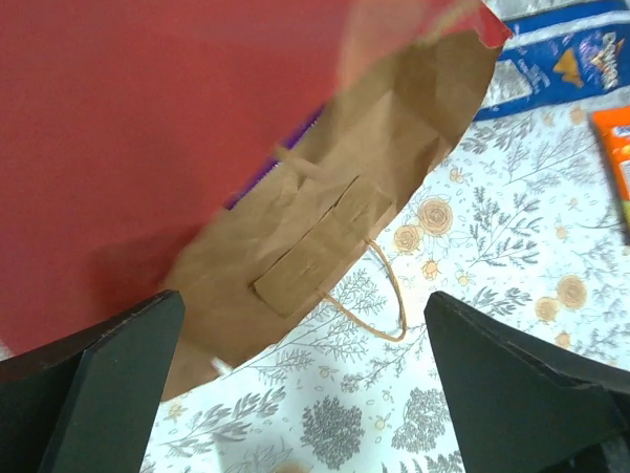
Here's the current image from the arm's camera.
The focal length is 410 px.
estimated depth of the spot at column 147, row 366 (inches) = 4.6
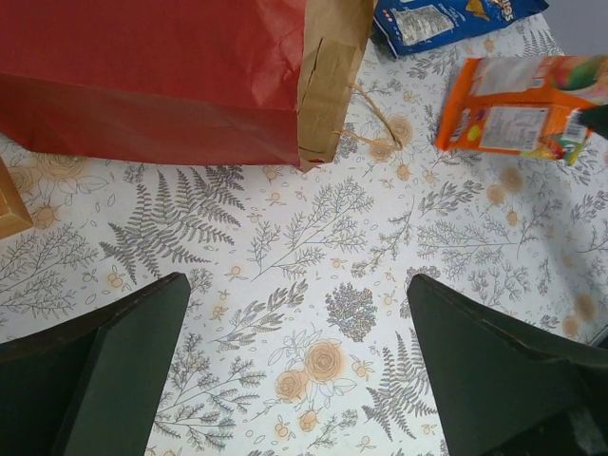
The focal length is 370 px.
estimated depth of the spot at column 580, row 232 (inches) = 20.9
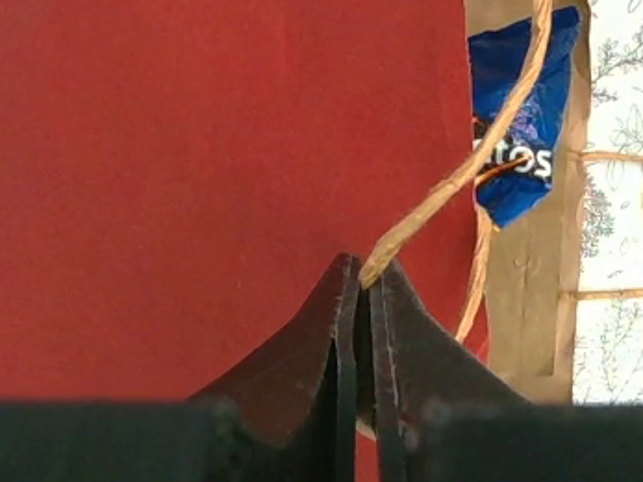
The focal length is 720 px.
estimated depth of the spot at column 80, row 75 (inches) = 9.2
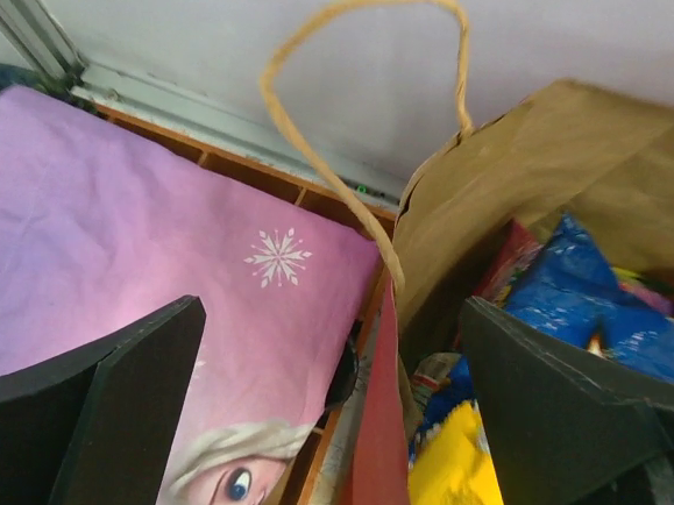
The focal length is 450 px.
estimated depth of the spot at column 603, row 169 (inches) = 10.1
